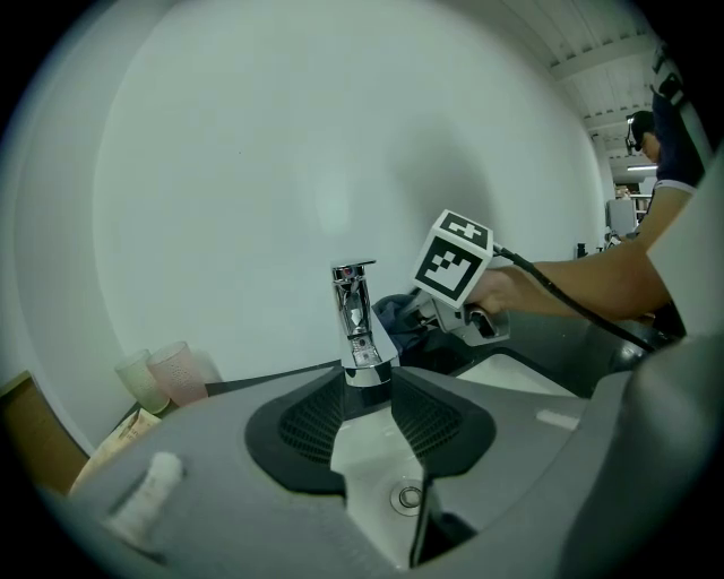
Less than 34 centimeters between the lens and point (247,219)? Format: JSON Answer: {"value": true}
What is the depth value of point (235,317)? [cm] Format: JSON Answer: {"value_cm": 23.0}
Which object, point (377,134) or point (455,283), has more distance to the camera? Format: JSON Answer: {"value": "point (377,134)"}
